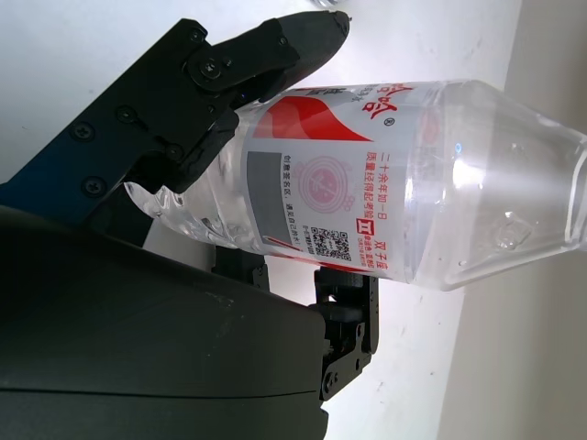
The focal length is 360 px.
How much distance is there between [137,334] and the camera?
0.056 m

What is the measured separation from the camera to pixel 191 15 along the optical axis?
6.70 inches

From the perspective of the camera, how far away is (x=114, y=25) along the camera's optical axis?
0.477 ft

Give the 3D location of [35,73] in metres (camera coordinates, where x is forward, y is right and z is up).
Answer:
(0.127, -0.095, 0.053)

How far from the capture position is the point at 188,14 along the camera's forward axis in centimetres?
16.9

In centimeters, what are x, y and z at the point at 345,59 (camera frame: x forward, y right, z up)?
(26.9, 3.3, 12.1)

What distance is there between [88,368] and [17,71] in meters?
0.124

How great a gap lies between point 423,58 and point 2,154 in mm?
369

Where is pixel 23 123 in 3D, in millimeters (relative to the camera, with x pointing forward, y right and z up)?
(126, -98, 35)

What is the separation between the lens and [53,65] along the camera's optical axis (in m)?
0.131

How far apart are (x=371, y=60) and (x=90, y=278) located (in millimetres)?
297

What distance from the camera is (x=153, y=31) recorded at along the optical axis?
0.158 metres

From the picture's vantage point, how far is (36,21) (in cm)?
12.6

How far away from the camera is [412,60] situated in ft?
1.161

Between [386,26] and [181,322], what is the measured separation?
32.6 cm

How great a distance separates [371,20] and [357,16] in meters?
0.023

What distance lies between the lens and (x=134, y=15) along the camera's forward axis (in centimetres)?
15.1
